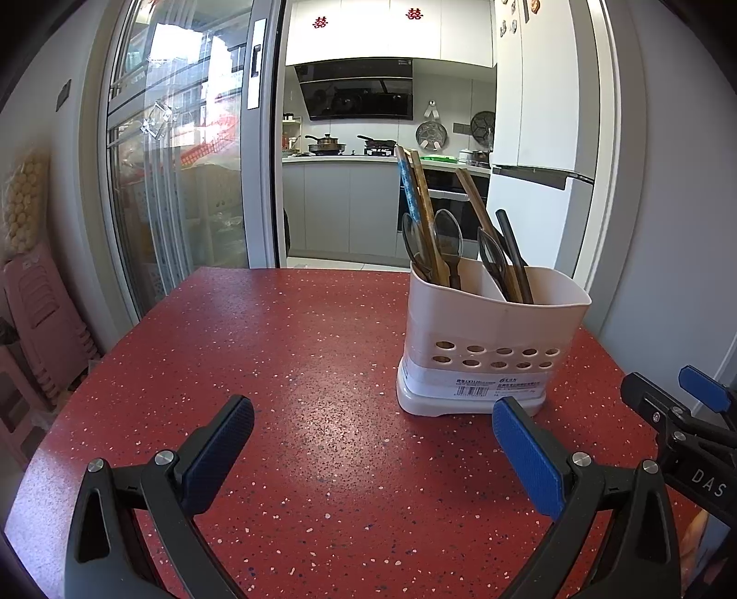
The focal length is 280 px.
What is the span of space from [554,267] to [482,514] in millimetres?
572

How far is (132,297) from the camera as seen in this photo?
75.5 centimetres

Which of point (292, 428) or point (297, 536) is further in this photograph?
point (292, 428)

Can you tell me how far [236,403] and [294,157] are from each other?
7.155ft

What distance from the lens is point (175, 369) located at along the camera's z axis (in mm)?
279

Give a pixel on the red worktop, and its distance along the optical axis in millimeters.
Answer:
(295, 350), 330 millimeters

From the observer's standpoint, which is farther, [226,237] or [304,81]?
[304,81]

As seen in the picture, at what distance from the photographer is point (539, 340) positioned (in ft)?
0.65

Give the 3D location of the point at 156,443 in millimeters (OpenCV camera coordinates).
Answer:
(-203, 122, 190)

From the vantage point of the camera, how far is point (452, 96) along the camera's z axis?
1.73 m

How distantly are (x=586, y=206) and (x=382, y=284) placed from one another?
0.49 meters

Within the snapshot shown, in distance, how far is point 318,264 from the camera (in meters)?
2.03

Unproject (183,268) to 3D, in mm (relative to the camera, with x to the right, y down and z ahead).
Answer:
(-516, -126, 648)

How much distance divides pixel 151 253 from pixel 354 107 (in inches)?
79.46

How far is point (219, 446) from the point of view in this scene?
0.08 meters

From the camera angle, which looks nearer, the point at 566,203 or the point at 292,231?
the point at 566,203

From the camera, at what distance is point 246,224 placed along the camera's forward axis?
1.767ft

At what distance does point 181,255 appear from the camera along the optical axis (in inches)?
24.78

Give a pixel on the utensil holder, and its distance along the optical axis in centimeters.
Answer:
(488,350), 20.6 centimeters
